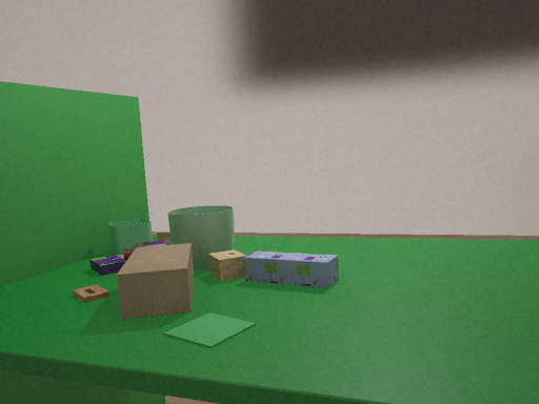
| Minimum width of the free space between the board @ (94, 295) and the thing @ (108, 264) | 11.8 cm |
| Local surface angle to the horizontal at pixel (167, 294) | 90 deg |
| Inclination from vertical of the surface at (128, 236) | 0 deg |
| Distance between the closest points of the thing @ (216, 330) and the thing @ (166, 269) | 3.8 cm |
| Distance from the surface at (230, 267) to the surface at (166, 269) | 22.2 cm |
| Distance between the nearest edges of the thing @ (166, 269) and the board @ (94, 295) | 4.5 cm |
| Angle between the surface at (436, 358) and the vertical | 90 deg |
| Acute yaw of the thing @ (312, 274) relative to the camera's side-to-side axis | 27 deg |
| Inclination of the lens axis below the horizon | 7 deg |
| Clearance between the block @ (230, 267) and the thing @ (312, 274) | 1.1 cm |
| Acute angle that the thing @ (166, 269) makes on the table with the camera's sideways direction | 83 deg |
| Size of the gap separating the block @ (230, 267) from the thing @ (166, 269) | 4.1 cm |
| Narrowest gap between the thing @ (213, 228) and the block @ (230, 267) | 3.6 cm |
